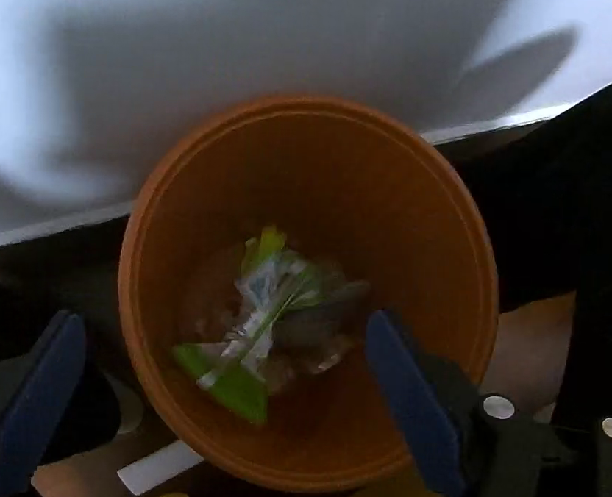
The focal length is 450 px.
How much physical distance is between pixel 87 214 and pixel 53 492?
0.325 m

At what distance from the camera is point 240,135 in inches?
10.91

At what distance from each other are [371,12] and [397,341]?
0.209 meters

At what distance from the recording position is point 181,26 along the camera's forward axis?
196 millimetres

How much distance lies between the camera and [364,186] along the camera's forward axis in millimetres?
350

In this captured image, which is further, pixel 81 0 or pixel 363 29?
pixel 363 29

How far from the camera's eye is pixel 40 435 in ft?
0.251

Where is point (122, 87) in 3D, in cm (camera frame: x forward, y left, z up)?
(22.8, 10.2, 9.0)

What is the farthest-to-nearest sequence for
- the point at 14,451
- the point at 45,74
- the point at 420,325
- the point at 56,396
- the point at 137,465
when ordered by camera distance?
the point at 137,465, the point at 420,325, the point at 45,74, the point at 56,396, the point at 14,451

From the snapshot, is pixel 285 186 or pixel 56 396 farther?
pixel 285 186

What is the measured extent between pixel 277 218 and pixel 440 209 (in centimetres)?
15.4

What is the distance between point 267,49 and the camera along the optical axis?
0.244 m

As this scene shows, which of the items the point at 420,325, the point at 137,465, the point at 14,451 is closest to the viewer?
the point at 14,451

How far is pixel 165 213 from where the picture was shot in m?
0.258

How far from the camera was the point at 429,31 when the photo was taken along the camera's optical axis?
0.279 metres

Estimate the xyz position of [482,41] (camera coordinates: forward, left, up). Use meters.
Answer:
(0.316, -0.148, 0.158)

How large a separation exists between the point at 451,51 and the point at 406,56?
0.044 metres

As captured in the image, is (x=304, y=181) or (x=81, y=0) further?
(x=304, y=181)

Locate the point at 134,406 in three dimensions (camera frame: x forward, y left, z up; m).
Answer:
(0.393, 0.157, -0.155)

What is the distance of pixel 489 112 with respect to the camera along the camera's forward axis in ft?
1.673

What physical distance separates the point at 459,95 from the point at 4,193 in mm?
424

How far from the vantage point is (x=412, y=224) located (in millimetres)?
344

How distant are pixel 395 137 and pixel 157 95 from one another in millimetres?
158
